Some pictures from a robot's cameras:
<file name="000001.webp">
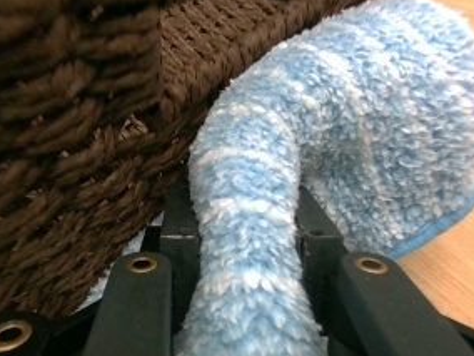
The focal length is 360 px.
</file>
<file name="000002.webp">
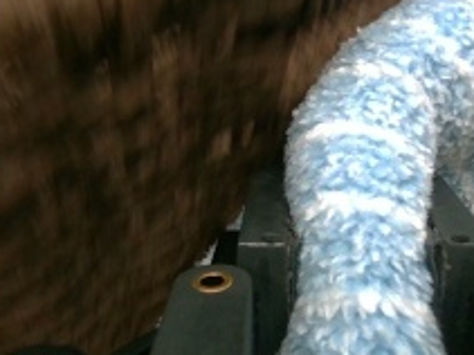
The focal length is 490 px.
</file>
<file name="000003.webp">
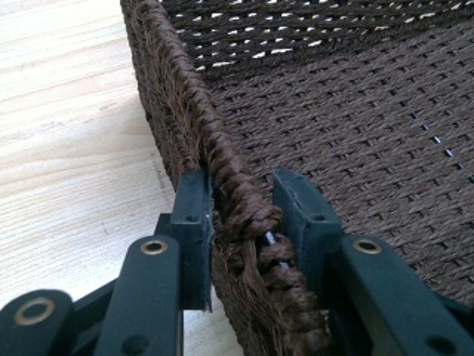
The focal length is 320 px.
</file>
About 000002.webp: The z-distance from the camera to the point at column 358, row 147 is 7.9 centimetres.
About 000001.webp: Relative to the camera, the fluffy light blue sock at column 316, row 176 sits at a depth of 10.9 centimetres.
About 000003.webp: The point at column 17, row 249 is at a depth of 18.3 centimetres.
